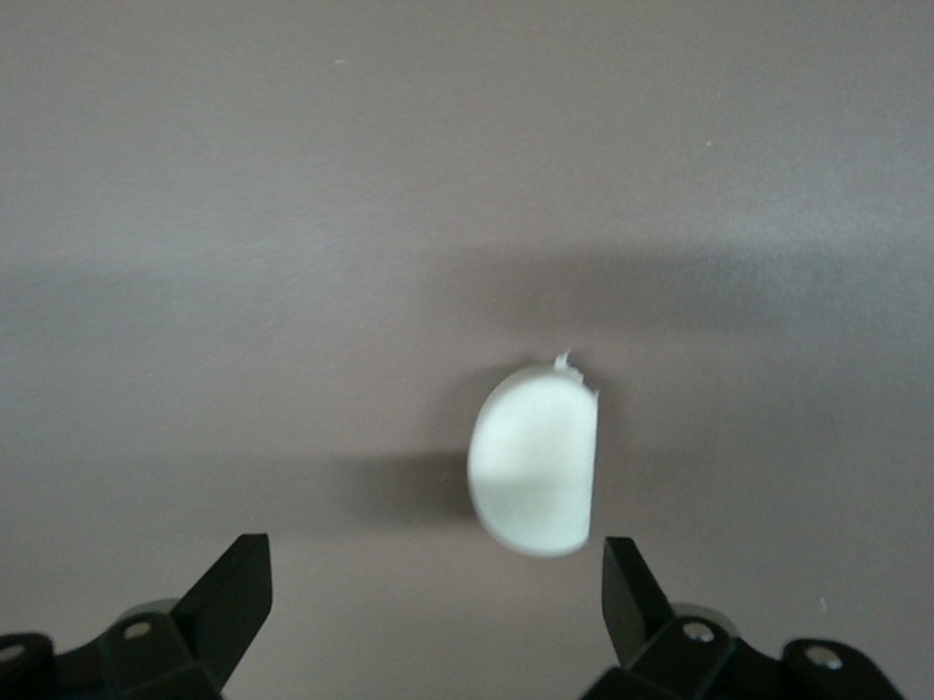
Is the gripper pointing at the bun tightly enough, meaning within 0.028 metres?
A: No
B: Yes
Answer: A: No
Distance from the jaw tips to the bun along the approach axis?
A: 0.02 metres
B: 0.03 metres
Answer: B: 0.03 metres
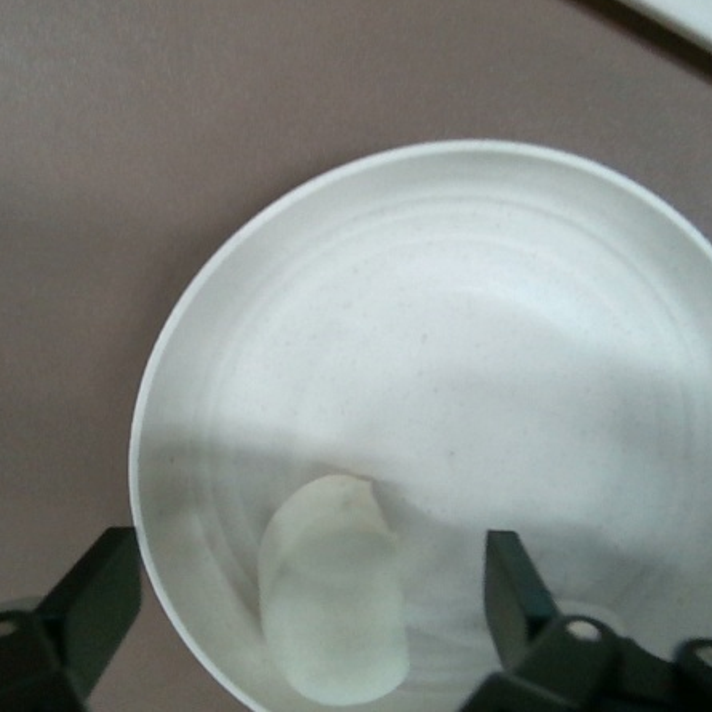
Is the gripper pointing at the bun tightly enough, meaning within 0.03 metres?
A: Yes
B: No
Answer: A: Yes
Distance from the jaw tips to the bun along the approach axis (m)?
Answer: 0.01 metres
